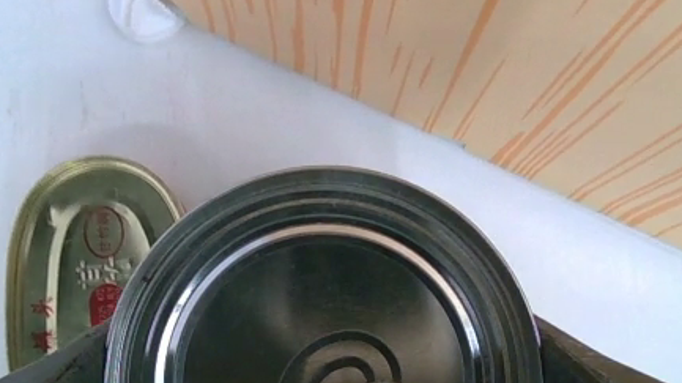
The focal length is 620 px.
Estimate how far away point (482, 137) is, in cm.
25.0
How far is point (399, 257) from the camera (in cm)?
11.9
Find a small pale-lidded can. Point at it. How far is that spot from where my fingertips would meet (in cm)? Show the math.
Where the fingertips would meet: at (326, 326), depth ≈ 14.9 cm
Small pale-lidded can: at (95, 216), depth ≈ 21.7 cm
Forward = object depth - fingertip depth = 21.7 - 14.9 = 6.8 cm
Right of the fingertips ≈ -8.3 cm
Down from the fingertips ≈ -3.0 cm
Distance = √(forward² + right² + down²) = √(6.8² + (-8.3)² + (-3.0)²) = 11.1 cm
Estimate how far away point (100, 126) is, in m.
0.28
